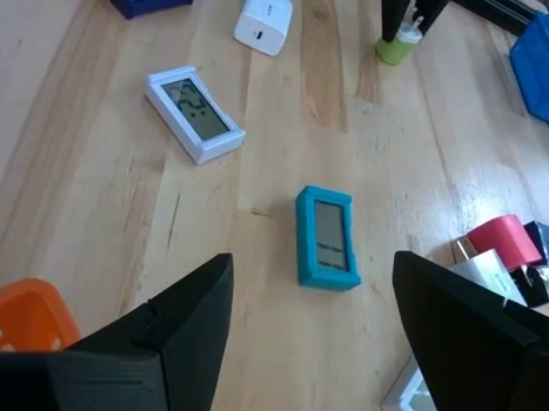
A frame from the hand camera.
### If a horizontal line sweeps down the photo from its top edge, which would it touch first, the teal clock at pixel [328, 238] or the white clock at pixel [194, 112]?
the white clock

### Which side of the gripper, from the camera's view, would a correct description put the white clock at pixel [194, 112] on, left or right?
left

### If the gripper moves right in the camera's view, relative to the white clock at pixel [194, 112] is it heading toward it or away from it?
away from it

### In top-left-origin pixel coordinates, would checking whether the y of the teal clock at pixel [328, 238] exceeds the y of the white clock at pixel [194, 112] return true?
yes

